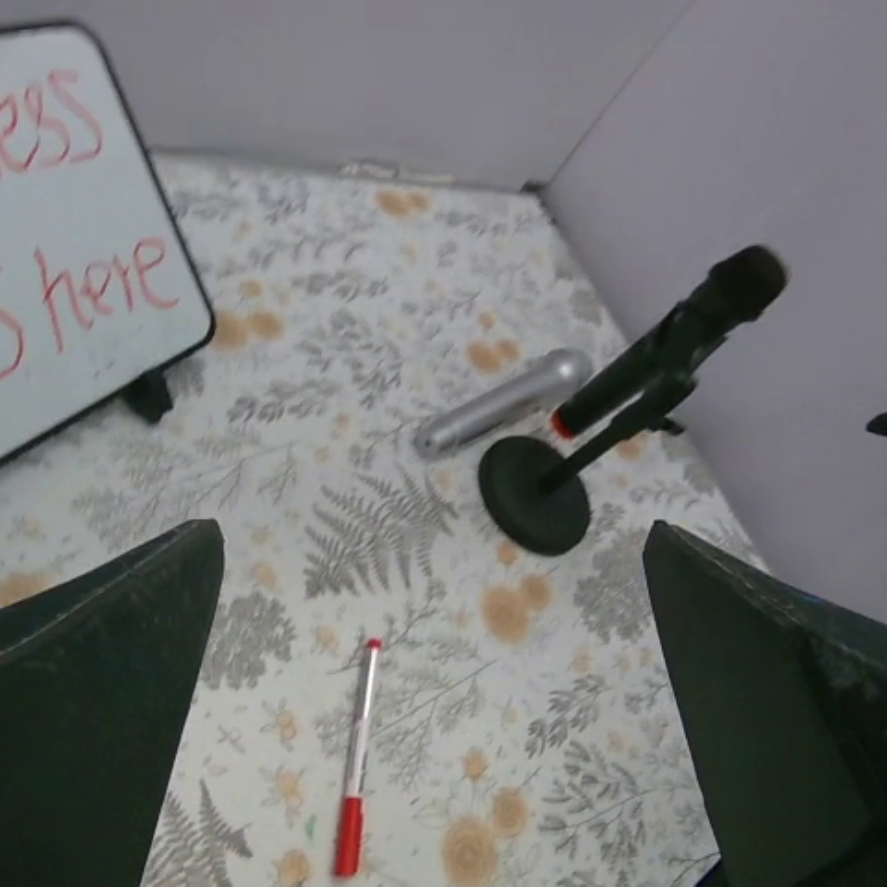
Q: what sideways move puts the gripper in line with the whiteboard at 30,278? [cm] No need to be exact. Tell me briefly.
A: Best guess: 24 cm to the left.
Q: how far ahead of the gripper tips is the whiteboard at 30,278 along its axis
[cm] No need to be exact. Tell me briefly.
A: Approx. 26 cm.
